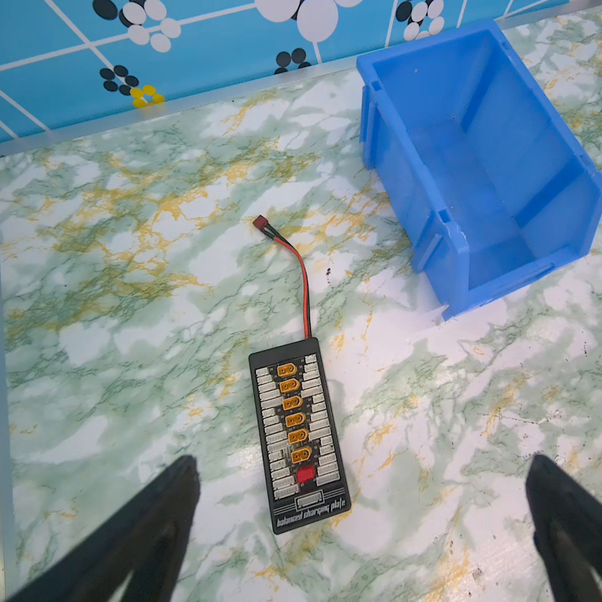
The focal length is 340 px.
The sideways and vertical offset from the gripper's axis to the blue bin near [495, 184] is 6.9 inches to the right and 0.2 inches up.
